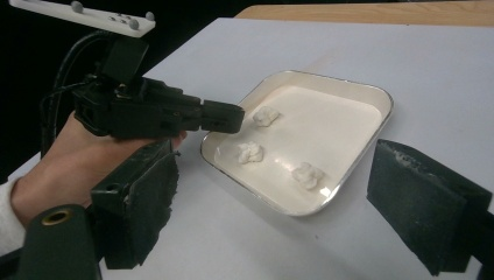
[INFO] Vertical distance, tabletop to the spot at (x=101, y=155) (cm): 8.5
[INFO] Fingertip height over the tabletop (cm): 10.5
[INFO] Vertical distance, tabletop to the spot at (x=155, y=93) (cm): 9.2
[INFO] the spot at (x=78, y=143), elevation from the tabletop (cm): 9.5
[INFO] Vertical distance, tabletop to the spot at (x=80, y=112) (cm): 11.3
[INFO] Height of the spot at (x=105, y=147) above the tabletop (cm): 8.8
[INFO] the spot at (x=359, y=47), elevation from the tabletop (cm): 0.0
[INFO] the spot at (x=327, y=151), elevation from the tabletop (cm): 0.0
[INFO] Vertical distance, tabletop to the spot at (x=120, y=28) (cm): 15.1
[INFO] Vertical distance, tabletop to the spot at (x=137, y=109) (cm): 10.1
